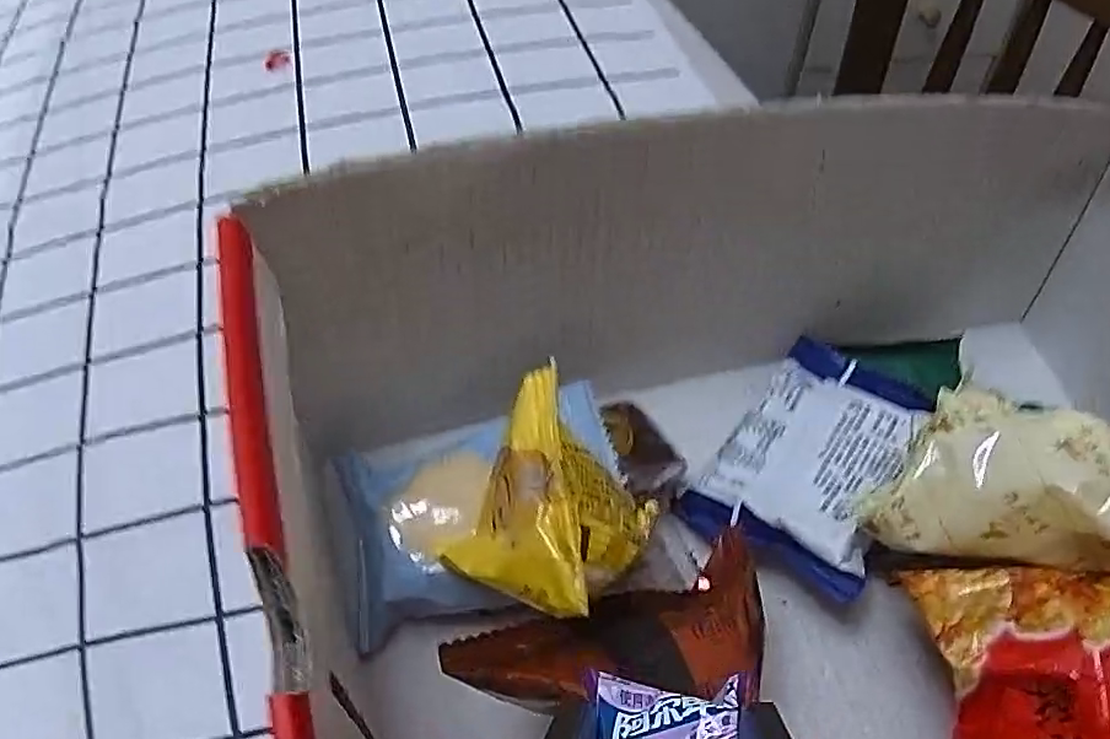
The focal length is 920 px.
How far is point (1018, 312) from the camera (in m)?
0.341
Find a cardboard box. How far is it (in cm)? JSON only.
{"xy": [628, 230], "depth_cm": 24.6}
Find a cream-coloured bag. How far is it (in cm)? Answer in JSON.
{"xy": [1014, 487], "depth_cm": 22.2}
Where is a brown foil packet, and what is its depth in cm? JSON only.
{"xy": [664, 641], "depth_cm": 20.3}
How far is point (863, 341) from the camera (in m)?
0.326
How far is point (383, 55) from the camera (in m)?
0.400
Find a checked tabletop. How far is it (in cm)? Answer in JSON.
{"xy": [1, 328], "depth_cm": 29.5}
